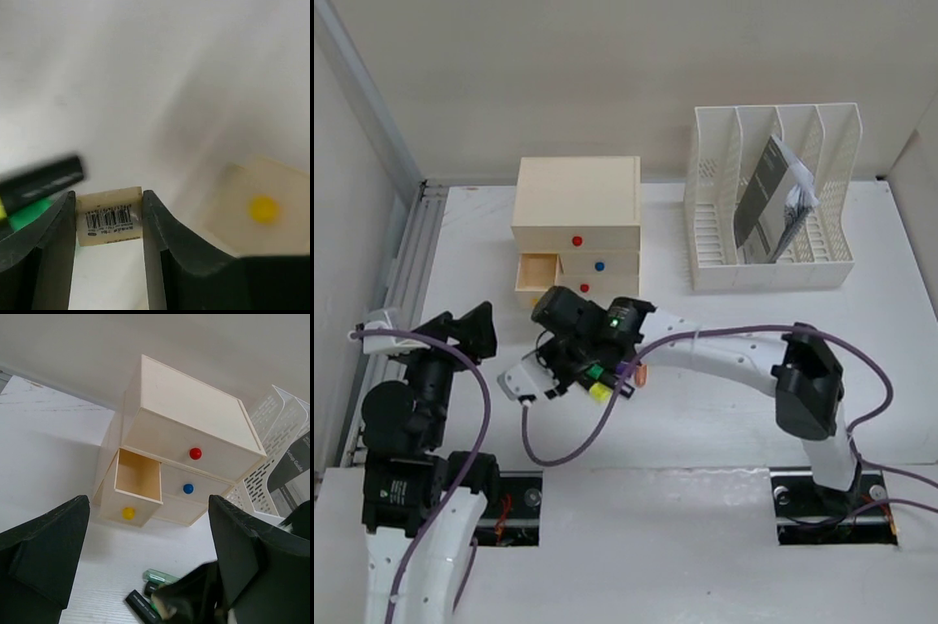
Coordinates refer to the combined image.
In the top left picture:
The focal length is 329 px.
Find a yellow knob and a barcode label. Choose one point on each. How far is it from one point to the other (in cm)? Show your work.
Yellow knob: at (263, 208), depth ~ 22.2 cm
Barcode label: at (109, 216), depth ~ 14.1 cm
Gap in the image plane ~ 10.2 cm
Depth gap = 22.2 - 14.1 = 8.1 cm
Total distance = sqrt(gap in the image plane**2 + depth gap**2) = sqrt(10.2**2 + 8.1**2) = 13.0 cm
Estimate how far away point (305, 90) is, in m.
0.389
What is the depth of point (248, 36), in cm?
32.2
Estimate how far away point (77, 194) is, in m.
0.290
